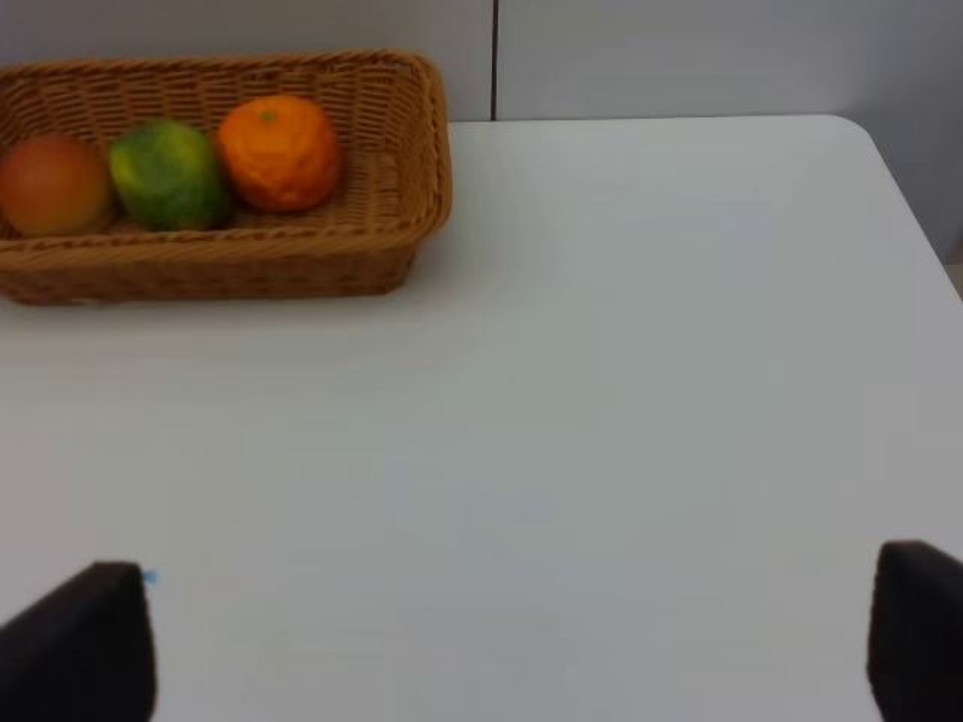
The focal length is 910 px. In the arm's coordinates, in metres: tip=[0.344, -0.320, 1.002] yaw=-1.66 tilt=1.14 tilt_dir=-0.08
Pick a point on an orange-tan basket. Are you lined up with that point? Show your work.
Orange-tan basket: at (352, 247)
Going straight down, the gripper lands: below the image
Error right in the image ≈ -0.063 m
Error up in the image ≈ 0.308 m
Image right, in the arm's axes = (cos(yaw), sin(yaw)) = (cos(-1.66), sin(-1.66)) = (-0.089, -0.996)
Image up, in the arm's axes = (-sin(yaw), cos(yaw)) = (0.996, -0.089)
Move = error right × image right + error up × image up = -0.063 × (-0.089, -0.996) + 0.308 × (0.996, -0.089) = (0.312, 0.035) m
Goal = tip + move = (0.344, -0.320) + (0.312, 0.035) = (0.656, -0.285) m
Distance to move = √(0.312² + 0.035²) = 0.314 m
Lined up (within 0.02 m)? 0.314 ≥ 0.02, so no
